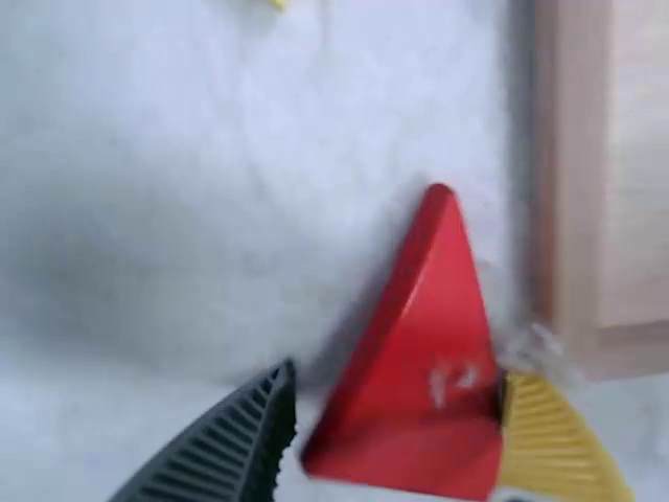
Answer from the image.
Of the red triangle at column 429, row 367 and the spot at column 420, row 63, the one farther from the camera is the red triangle at column 429, row 367.
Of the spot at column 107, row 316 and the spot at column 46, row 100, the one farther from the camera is the spot at column 107, row 316.
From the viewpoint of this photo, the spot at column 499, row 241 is 0.10 meters away.
